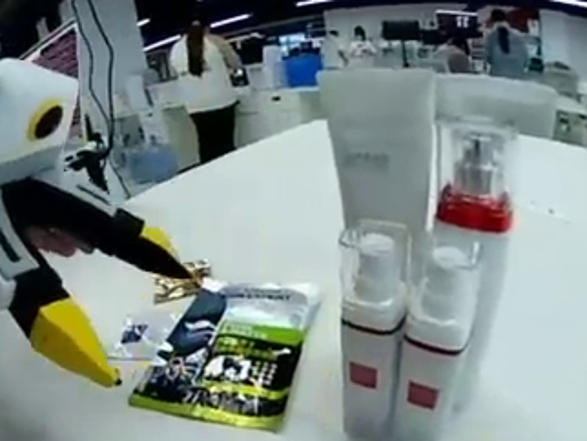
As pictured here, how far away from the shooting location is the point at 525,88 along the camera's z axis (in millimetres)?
975

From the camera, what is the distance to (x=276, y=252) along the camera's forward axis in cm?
41.8

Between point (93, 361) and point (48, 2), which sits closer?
point (93, 361)

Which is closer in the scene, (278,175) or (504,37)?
(278,175)

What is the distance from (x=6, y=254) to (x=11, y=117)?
0.070m

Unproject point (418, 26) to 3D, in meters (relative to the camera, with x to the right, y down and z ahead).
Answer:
(1.636, -2.556, 4.321)

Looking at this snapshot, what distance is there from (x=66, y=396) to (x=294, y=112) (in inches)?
103.83

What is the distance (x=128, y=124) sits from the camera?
3651 millimetres

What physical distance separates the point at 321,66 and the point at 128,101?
2.070m

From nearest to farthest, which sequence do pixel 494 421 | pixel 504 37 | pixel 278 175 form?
pixel 494 421 → pixel 278 175 → pixel 504 37

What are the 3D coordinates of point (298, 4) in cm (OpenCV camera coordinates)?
(15.5, -326.2, 509.2)

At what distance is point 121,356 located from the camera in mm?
280

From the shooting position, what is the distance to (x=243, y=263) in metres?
0.404

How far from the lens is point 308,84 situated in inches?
113.64

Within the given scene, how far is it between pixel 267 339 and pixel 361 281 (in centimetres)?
14.2

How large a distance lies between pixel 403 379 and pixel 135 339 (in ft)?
0.775

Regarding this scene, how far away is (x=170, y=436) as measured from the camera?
0.666ft

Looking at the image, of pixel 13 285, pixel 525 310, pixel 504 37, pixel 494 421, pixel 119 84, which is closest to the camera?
pixel 13 285

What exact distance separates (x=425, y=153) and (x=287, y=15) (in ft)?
19.201

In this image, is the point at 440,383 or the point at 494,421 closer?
the point at 440,383

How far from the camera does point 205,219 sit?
0.540 metres

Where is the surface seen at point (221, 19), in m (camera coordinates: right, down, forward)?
(-0.968, -3.086, 5.143)

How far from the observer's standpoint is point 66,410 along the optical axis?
0.733 ft
